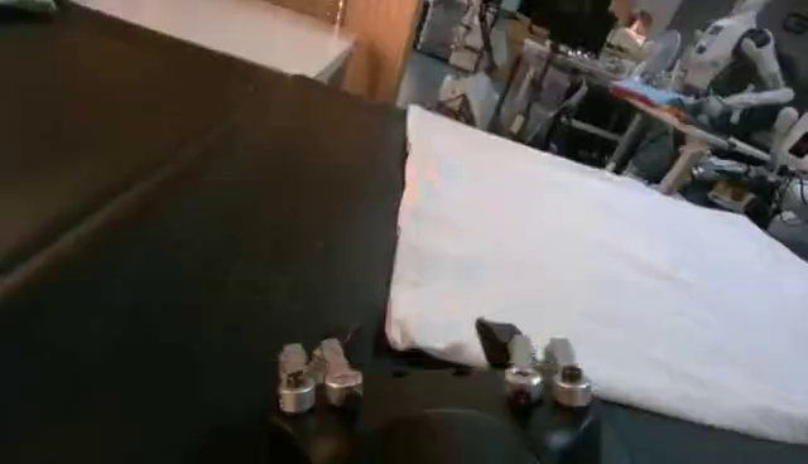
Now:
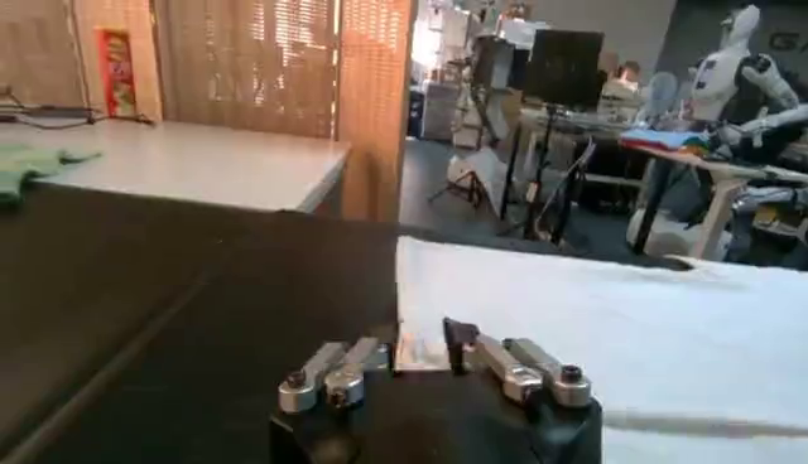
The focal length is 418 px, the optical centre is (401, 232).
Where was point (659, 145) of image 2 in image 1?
[644, 99]
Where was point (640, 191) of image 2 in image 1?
[618, 145]
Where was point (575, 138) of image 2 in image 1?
[570, 78]
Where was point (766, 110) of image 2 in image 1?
[752, 87]
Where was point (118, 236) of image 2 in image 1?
[159, 65]
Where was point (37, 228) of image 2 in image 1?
[84, 43]
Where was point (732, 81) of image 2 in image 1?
[731, 51]
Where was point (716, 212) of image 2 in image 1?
[676, 171]
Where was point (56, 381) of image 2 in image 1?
[148, 154]
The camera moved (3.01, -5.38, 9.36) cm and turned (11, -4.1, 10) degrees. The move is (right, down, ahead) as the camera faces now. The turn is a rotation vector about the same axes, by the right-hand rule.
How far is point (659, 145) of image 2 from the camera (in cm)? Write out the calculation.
Same point in image 1: (644, 99)
Lens distortion: small
With the camera's turn undone = (644, 99) rotated by (-11, 4.1, -10) degrees = (652, 138)
Shift in x = 652 − 659 = -7 px, too small to triangulate
Depth by eye ≈ 176.3 cm
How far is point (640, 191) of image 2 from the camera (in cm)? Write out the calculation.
Same point in image 1: (618, 145)
Lens distortion: small
With the camera's turn undone = (618, 145) rotated by (-11, 4.1, -10) degrees = (638, 185)
Shift in y = 185 − 191 = -6 px, too small to triangulate
Depth by eye ≈ 376.8 cm
